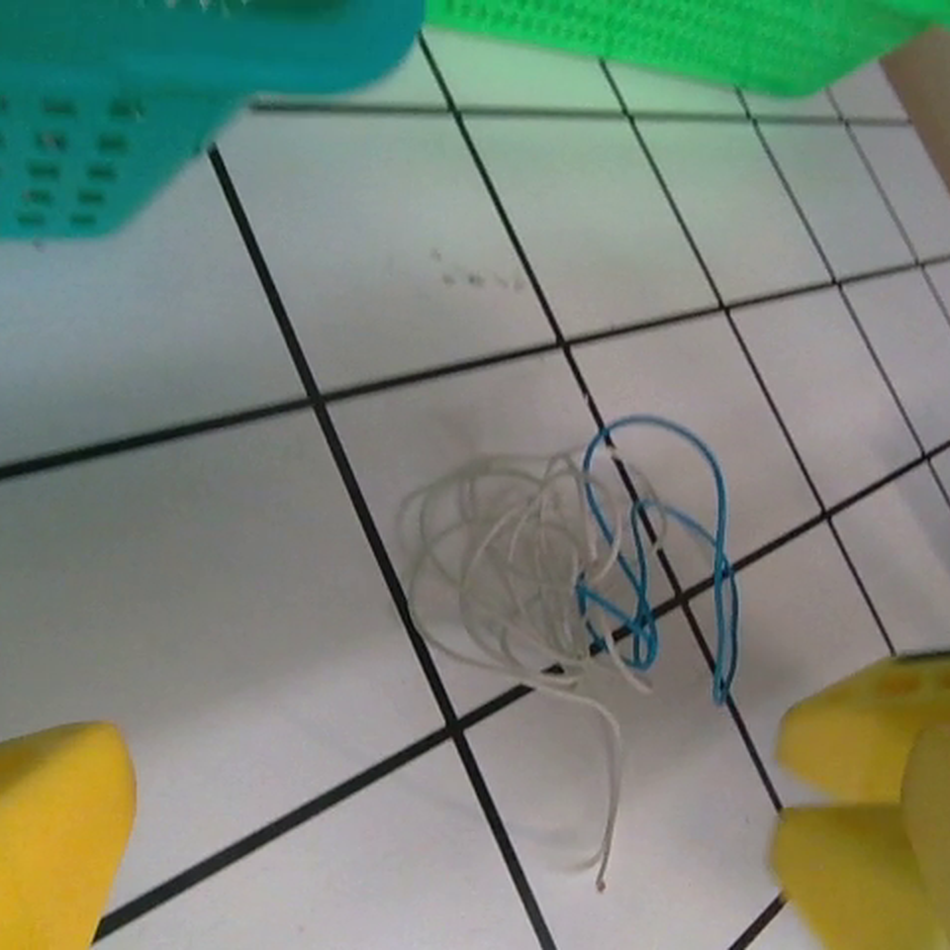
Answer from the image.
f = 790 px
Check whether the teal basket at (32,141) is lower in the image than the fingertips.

No.

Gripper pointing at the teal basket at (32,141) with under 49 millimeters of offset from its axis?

No.

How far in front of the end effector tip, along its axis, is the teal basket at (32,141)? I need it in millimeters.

88 millimeters.

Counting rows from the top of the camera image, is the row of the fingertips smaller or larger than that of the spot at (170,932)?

Smaller.

